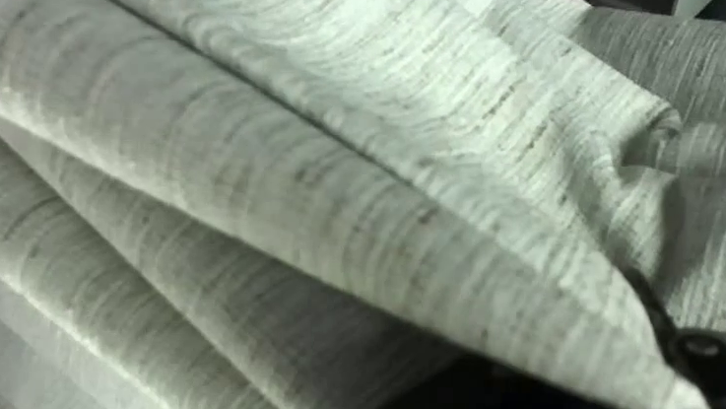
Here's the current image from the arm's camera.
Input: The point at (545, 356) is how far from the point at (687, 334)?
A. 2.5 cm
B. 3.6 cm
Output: B. 3.6 cm
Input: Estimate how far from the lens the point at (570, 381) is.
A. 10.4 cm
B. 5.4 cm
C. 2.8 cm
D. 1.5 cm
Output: A. 10.4 cm
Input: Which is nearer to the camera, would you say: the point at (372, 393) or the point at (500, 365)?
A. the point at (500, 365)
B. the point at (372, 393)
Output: A. the point at (500, 365)
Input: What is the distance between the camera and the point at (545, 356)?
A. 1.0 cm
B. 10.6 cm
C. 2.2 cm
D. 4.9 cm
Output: B. 10.6 cm
